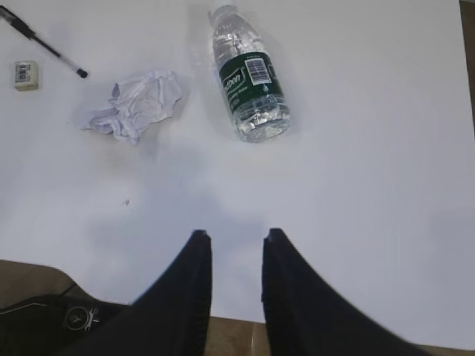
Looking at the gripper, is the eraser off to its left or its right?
Left.
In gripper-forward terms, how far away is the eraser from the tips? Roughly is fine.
32 cm.
